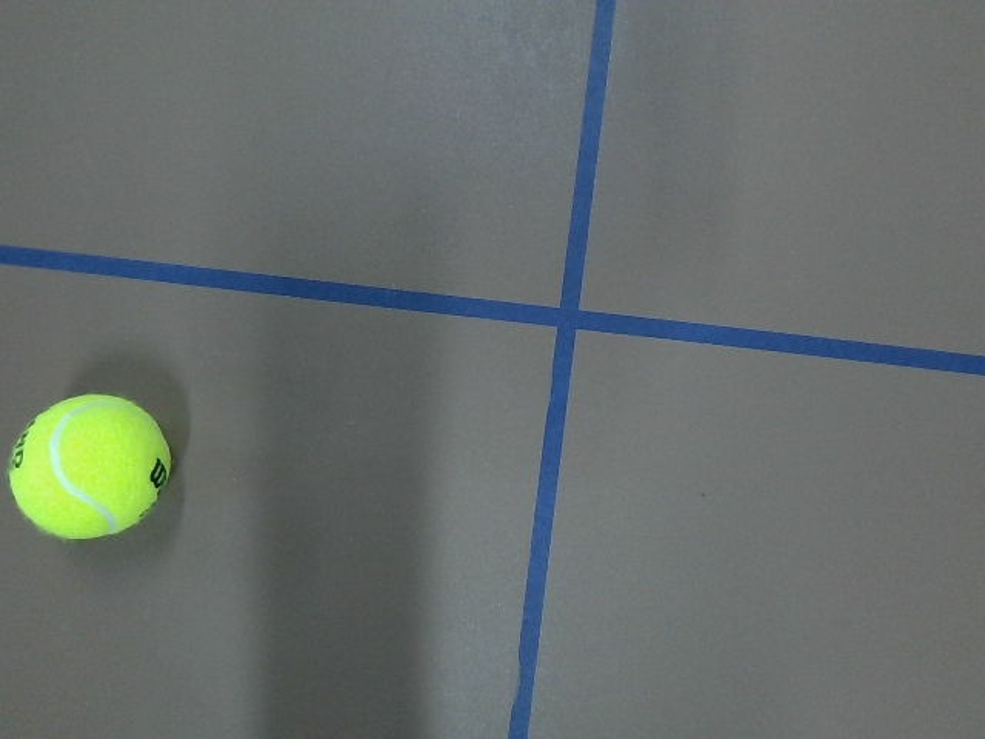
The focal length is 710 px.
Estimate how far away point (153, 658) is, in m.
0.38
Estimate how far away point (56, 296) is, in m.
0.38
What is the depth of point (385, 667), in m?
0.38
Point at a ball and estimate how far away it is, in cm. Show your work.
Position in the image: (88, 465)
Edge pixels: (90, 394), (90, 538)
Apparent size = 538 - 394 = 144 px
True size: about 6.6 cm
Depth = focal length * true size / apparent size = 710 * 6.6 / 144 = 32.5 cm
